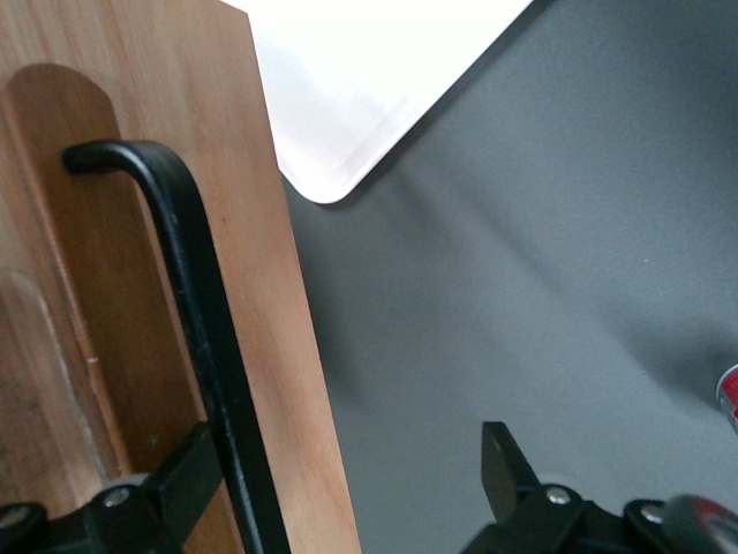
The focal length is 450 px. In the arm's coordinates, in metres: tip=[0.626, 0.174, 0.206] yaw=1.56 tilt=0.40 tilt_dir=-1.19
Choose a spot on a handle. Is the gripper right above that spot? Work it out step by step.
Handle: pixel (197, 300)
Where the gripper would land: (466, 269)
Gap right in the picture: about -0.022 m
Gap up in the picture: about 0.058 m (measured in the arm's xy plane; from this camera angle, the point appears below the landing spot)
Picture right, in the arm's axes = (cos(yaw), sin(yaw)) = (cos(1.56), sin(1.56)) = (0.011, 1.000)
Picture up, in the arm's axes = (-sin(yaw), cos(yaw)) = (-1.000, 0.011)
Move = gap right * picture right + gap up * picture up = -0.022 * (0.011, 1.000) + 0.058 * (-1.000, 0.011) = (-0.058, -0.021) m
Target = tip + move = (0.626, 0.174) + (-0.058, -0.021) = (0.568, 0.153) m
Distance to move = sqrt((-0.058)^2 + (-0.021)^2) = 0.062 m
Lined up (within 0.02 m)? 0.062 >= 0.02, so no
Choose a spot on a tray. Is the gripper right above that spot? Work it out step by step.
Tray: pixel (346, 80)
Where the gripper would land: (466, 269)
Gap right in the picture: about -0.098 m
Gap up in the picture: about 0.147 m
Picture right, in the arm's axes = (cos(yaw), sin(yaw)) = (cos(1.56), sin(1.56)) = (0.011, 1.000)
Picture up, in the arm's axes = (-sin(yaw), cos(yaw)) = (-1.000, 0.011)
Move = gap right * picture right + gap up * picture up = -0.098 * (0.011, 1.000) + 0.147 * (-1.000, 0.011) = (-0.148, -0.096) m
Target = tip + move = (0.626, 0.174) + (-0.148, -0.096) = (0.478, 0.078) m
Distance to move = sqrt((-0.148)^2 + (-0.096)^2) = 0.176 m
Lined up (within 0.02 m)? 0.176 >= 0.02, so no
